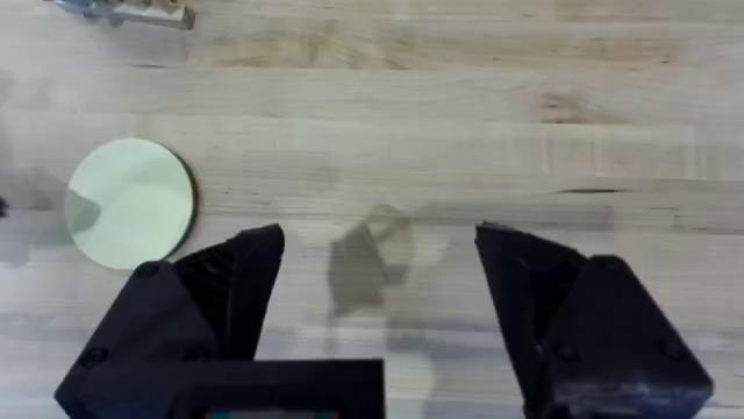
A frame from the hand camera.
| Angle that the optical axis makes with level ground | 85 degrees |
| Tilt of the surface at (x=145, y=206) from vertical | 90 degrees |
